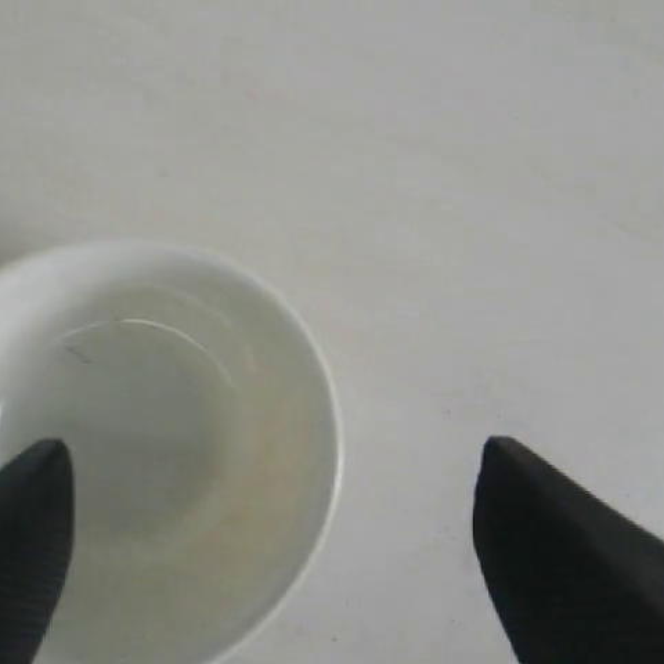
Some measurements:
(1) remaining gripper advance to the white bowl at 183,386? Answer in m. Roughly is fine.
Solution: 0.12 m
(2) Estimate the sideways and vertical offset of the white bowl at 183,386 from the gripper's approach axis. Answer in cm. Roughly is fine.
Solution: left by 3 cm and down by 4 cm
